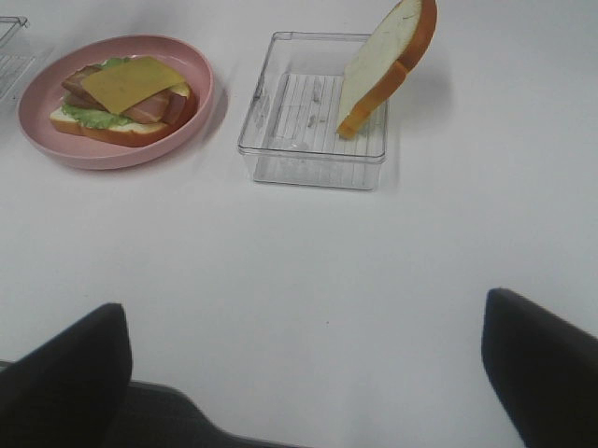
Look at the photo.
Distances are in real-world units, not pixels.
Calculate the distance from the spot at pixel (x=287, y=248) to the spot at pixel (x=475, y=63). 32.7 centimetres
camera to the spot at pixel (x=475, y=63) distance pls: 54.5 centimetres
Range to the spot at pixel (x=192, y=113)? 49.9 centimetres
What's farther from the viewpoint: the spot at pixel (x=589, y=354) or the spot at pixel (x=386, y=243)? the spot at pixel (x=386, y=243)
